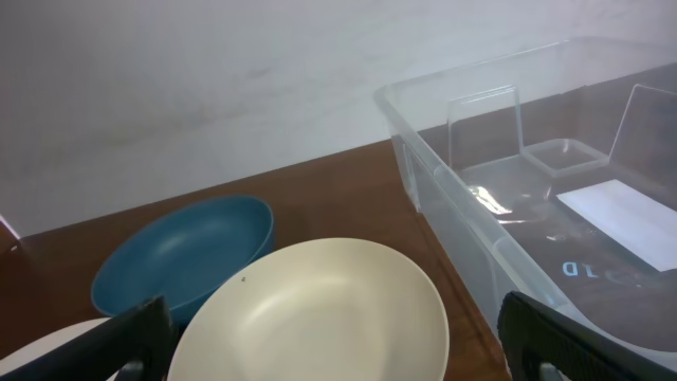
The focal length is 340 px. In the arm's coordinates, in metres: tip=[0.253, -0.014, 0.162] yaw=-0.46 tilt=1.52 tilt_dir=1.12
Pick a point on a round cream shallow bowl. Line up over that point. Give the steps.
Round cream shallow bowl: at (328, 313)
Going straight down, the gripper lands: below the image
Gap right in the image ~ -0.048 m
Gap up in the image ~ 0.153 m
Image right, in the arm's axes = (cos(yaw), sin(yaw)) = (cos(-0.46), sin(-0.46)) = (0.896, -0.444)
Image up, in the arm's axes = (-sin(yaw), cos(yaw)) = (0.444, 0.896)
Move = gap right * image right + gap up * image up = -0.048 * (0.896, -0.444) + 0.153 * (0.444, 0.896) = (0.025, 0.158) m
New position = tip + move = (0.253, -0.014) + (0.025, 0.158) = (0.278, 0.144) m
Distance to move = sqrt(0.025**2 + 0.158**2) = 0.160 m
Lined up to begin with (within 0.02 m)? 0.160 >= 0.02, so no
